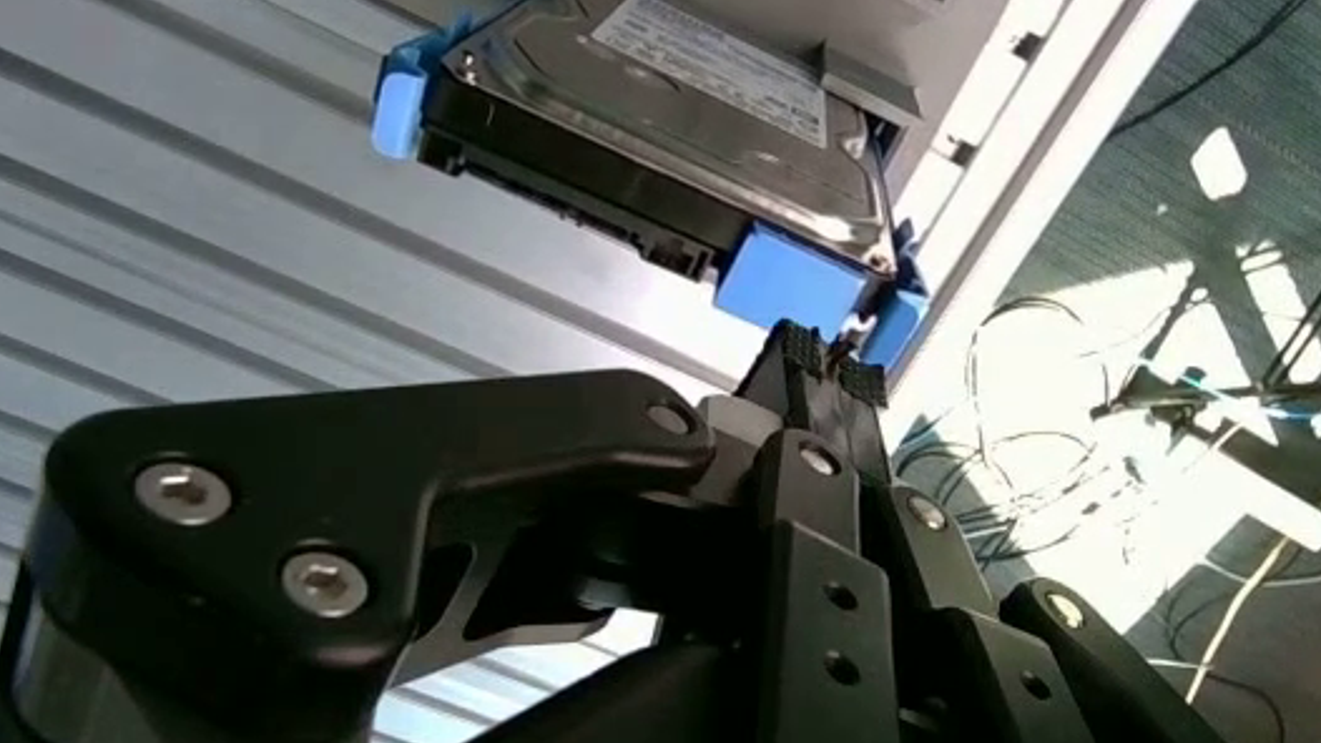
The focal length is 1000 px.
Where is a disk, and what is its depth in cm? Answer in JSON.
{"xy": [671, 76], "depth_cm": 23.4}
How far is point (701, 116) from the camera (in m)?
0.221
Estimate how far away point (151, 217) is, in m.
0.368
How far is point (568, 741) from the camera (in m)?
0.074
